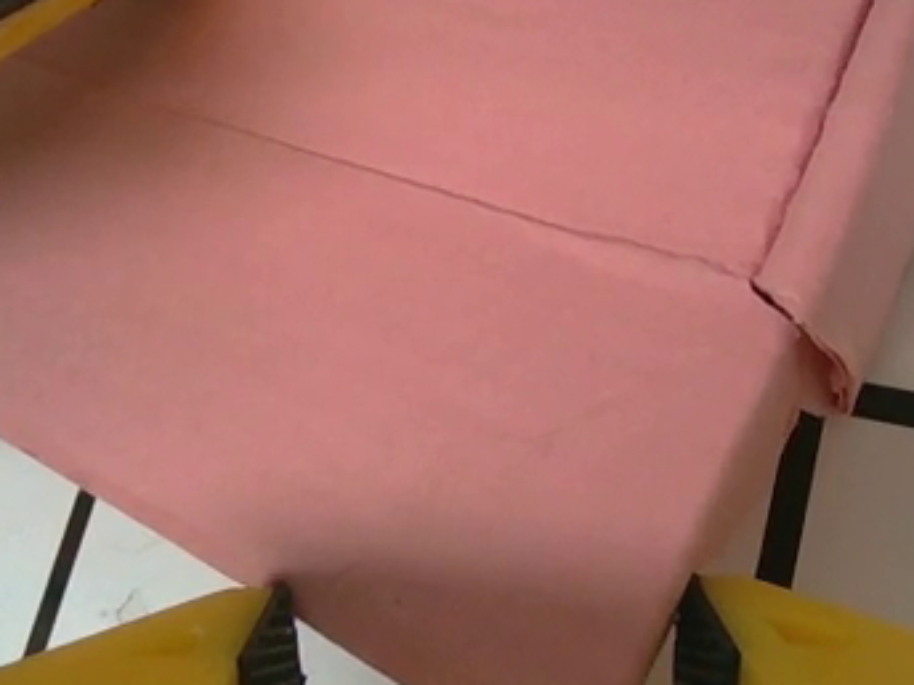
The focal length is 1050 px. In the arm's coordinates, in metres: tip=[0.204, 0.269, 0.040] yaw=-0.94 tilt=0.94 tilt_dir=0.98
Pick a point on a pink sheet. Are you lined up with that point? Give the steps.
Pink sheet: pixel (426, 248)
Where the gripper would land if it went straight down: (487, 639)
Offset right in the image ~ 0.001 m
Offset up in the image ~ 0.033 m
Image right, in the arm's axes = (cos(yaw), sin(yaw)) = (cos(-0.94), sin(-0.94)) = (0.590, -0.808)
Image up, in the arm's axes = (-sin(yaw), cos(yaw)) = (0.808, 0.590)
Move = offset right * image right + offset up * image up = 0.001 * (0.590, -0.808) + 0.033 * (0.808, 0.590) = (0.027, 0.019) m
New position = tip + move = (0.204, 0.269) + (0.027, 0.019) = (0.231, 0.288) m
Length of the move = sqrt(0.027**2 + 0.019**2) = 0.033 m
Lined up (within 0.02 m)? 0.033 >= 0.02, so no
